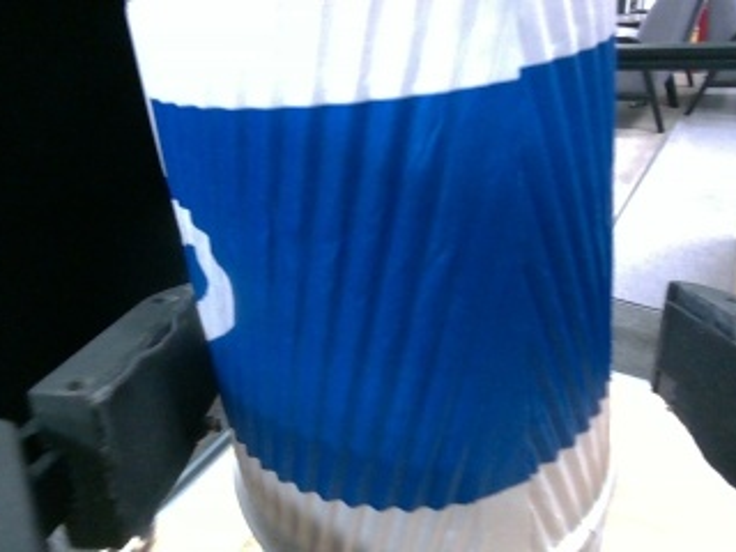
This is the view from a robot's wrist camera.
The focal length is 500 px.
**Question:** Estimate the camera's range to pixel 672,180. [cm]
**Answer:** approximately 224.0 centimeters

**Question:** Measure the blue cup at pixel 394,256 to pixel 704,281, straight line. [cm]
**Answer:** approximately 188.0 centimeters

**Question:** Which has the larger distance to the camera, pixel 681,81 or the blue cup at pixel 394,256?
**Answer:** pixel 681,81

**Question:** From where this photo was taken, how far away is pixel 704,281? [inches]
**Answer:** approximately 61.9 inches

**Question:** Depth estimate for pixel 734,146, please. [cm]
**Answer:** approximately 247.6 centimeters

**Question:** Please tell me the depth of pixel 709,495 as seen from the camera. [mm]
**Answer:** approximately 317 millimeters

